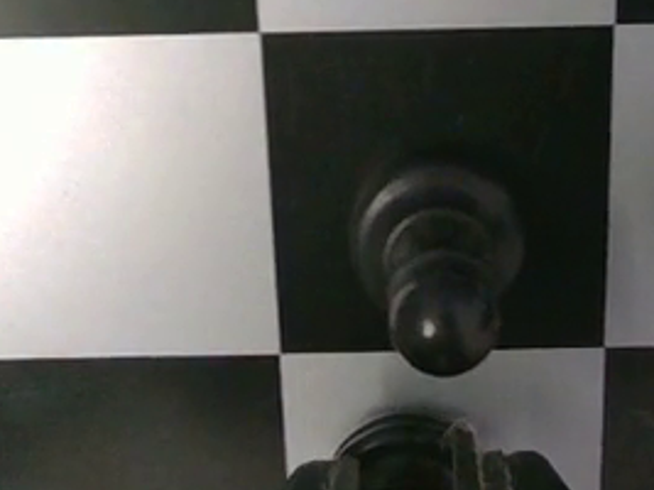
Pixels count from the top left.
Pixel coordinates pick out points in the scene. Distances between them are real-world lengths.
* **Euclidean the point at (x=464, y=64)–the point at (x=309, y=47):** 0.014 m
* **the point at (x=439, y=60) depth estimate:** 0.093 m
* **Distance (the point at (x=373, y=118), the point at (x=231, y=287)):** 0.022 m
* **sensor-to-point at (x=464, y=64) distance:** 0.093 m
* **estimated depth of the point at (x=373, y=118):** 0.095 m
* **sensor-to-point at (x=231, y=287) distance:** 0.102 m
* **the point at (x=579, y=422) camera distance:** 0.105 m
* **distance camera to the point at (x=37, y=197):** 0.100 m
